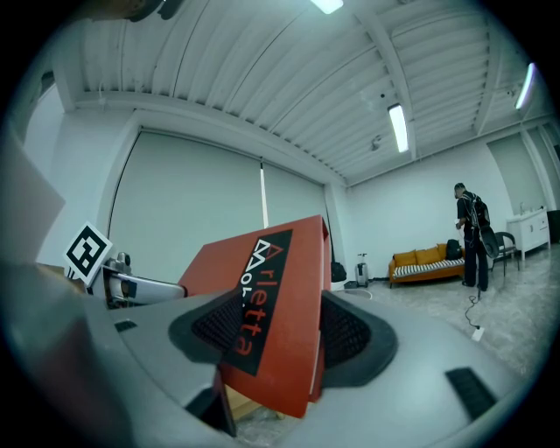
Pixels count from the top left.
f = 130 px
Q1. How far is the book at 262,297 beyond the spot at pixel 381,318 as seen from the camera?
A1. 4.7 centimetres

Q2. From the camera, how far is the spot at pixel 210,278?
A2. 13.1 centimetres

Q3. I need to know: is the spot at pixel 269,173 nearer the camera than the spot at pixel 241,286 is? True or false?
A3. false

